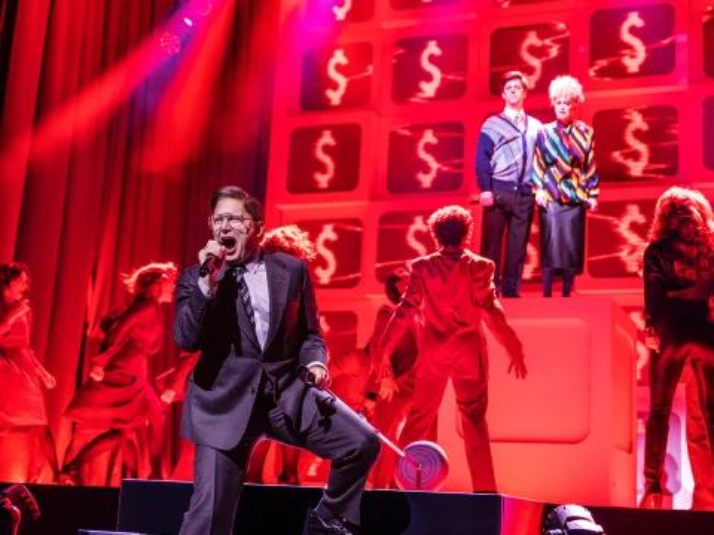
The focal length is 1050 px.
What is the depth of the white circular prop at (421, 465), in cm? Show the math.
Endpoints: (394, 468), (449, 468)
True size ≈ 21.5 cm
Size in the image = 449 - 394 = 55 px
Depth = focal length × true size / size in the image = 1050 × 21.5 / 55 = 410.5 cm
